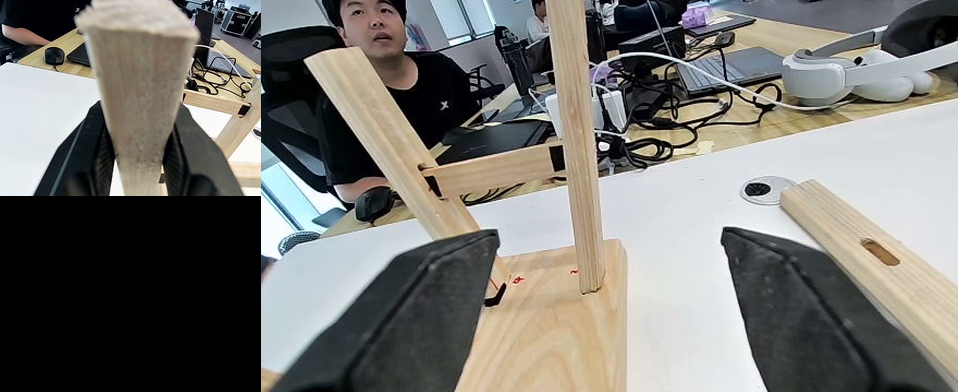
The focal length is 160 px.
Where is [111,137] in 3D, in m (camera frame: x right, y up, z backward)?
(-0.007, -0.015, -0.066)

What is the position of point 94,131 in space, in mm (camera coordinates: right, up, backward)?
(-14, -13, -64)

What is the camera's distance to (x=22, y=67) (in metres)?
0.49

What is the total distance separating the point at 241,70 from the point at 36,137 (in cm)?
97.4

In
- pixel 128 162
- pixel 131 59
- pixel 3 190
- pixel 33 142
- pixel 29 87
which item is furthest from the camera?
pixel 29 87

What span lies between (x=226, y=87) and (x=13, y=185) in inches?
28.47

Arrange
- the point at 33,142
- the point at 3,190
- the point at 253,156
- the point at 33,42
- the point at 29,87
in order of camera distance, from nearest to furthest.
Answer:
1. the point at 3,190
2. the point at 33,142
3. the point at 253,156
4. the point at 29,87
5. the point at 33,42

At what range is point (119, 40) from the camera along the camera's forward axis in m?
0.05

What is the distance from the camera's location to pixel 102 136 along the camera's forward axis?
0.06 m

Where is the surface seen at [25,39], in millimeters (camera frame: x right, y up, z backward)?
(-530, 296, -865)

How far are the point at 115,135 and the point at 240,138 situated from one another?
29.0 cm

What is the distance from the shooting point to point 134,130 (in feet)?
0.20

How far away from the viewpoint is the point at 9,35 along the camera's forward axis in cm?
86.5

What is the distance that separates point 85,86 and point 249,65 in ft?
3.39

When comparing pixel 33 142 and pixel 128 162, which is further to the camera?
pixel 33 142

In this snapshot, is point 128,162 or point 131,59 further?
point 128,162

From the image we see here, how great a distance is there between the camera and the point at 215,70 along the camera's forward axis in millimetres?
800

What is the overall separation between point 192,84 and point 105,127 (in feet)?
1.72

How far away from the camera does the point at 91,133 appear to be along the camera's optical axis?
0.208 ft

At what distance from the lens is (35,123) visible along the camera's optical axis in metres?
0.34

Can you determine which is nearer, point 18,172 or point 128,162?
point 128,162

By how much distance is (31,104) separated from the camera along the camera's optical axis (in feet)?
1.25

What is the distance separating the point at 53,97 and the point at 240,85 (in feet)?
2.34
